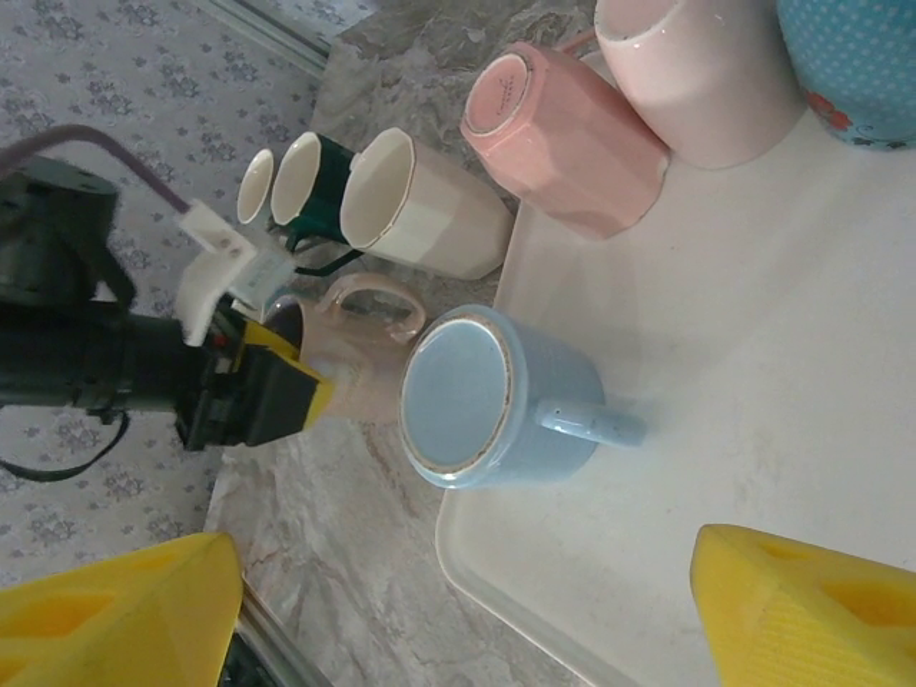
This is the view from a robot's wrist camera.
<question>Please provide the x, y, z coordinates, in inches, of the light blue ribbed mug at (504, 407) in a frame centered at the closed fingertips of the gripper and aligned with the camera (x right, y down, z forward).</question>
<answer>(0.8, -0.2, 7.4)</answer>
<question>Assuming camera axes x right, y down, z forward, what's the position vector of the blue dotted cup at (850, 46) with respect to the gripper fingertips, in inches?</question>
<answer>(5.7, -5.8, 4.5)</answer>
<question>Work out the vector from the gripper's fingertips to the handle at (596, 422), giving x, y, z in inches along the camera axes x right, y down, z forward.</question>
<answer>(2.5, 0.1, 6.8)</answer>
